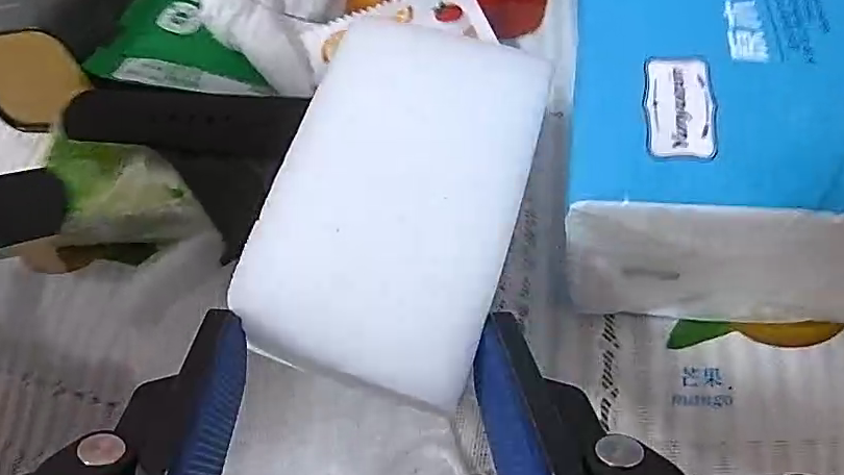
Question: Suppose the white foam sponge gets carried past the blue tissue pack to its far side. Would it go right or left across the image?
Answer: Right.

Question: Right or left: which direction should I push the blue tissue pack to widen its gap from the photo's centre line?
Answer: Right.

